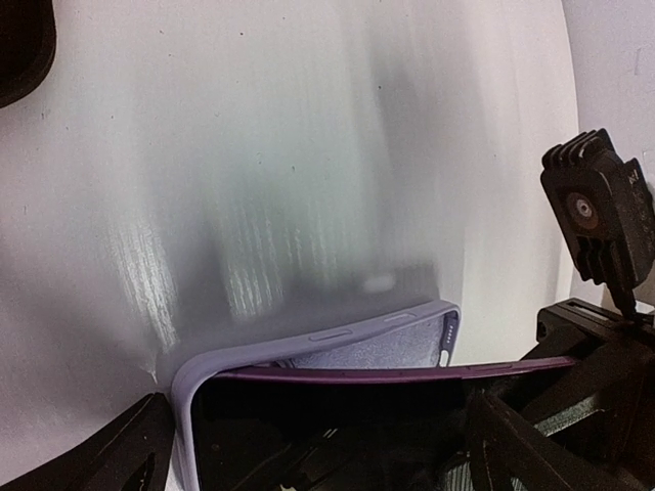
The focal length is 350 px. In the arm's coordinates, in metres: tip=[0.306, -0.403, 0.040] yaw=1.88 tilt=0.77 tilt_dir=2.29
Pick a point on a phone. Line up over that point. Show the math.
Phone: at (276, 429)
Spot straight below the gripper: (308, 414)
Error right in the image: about -0.008 m
Error up in the image: about -0.006 m
Image right, in the arm's axes = (cos(yaw), sin(yaw)) = (cos(1.88), sin(1.88)) = (-0.304, 0.953)
Image up, in the arm's axes = (-sin(yaw), cos(yaw)) = (-0.953, -0.304)
Move = error right * image right + error up * image up = -0.008 * (-0.304, 0.953) + (-0.006) * (-0.953, -0.304) = (0.008, -0.006) m
New position = tip + move = (0.306, -0.403) + (0.008, -0.006) = (0.314, -0.409) m
Length of the move = sqrt(0.008^2 + (-0.006)^2) = 0.010 m
Lined up already (within 0.02 m)? 0.010 < 0.02, so yes
